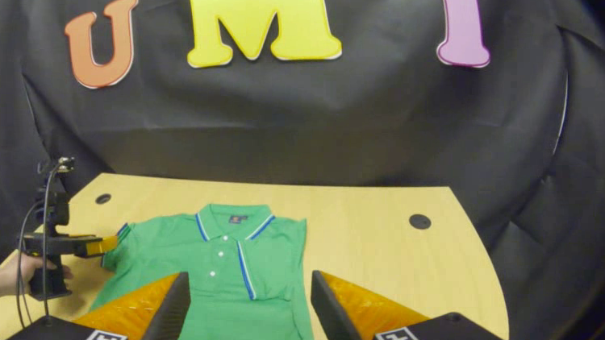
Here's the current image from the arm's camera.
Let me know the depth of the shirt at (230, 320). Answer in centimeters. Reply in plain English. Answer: Looking through the camera, the shirt at (230, 320) is about 32.3 centimeters away.
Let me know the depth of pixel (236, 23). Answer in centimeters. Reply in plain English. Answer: Looking through the camera, pixel (236, 23) is about 46.5 centimeters away.
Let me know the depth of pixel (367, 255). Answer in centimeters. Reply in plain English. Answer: Looking through the camera, pixel (367, 255) is about 46.2 centimeters away.
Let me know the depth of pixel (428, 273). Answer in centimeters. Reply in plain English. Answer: Looking through the camera, pixel (428, 273) is about 40.8 centimeters away.
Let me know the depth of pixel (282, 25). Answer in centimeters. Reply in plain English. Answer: Looking through the camera, pixel (282, 25) is about 46.4 centimeters away.
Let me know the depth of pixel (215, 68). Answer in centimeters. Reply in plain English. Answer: Looking through the camera, pixel (215, 68) is about 51.9 centimeters away.
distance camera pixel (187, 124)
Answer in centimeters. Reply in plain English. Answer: The distance from the camera to pixel (187, 124) comes out to 59.1 centimeters.
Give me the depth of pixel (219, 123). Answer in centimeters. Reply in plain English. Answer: The estimated depth of pixel (219, 123) from the camera is 58.8 centimeters.
